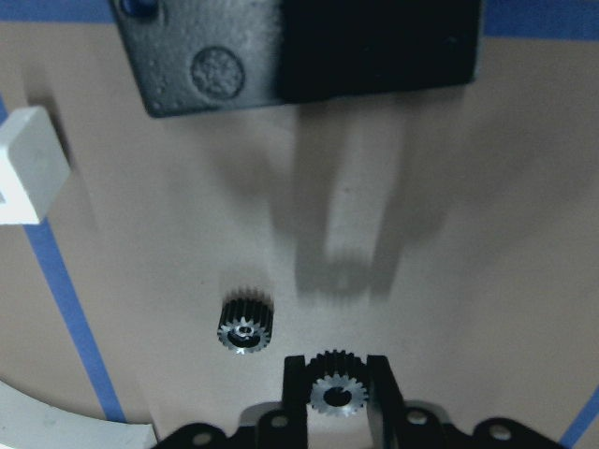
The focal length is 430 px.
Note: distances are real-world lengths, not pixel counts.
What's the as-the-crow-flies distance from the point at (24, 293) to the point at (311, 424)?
About 0.160 metres
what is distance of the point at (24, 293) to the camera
About 0.175 metres
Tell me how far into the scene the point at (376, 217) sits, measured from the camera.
About 0.151 metres
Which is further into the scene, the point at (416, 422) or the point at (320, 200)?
The point at (320, 200)
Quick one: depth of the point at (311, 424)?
About 0.243 metres
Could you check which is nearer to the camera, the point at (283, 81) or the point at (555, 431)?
The point at (283, 81)
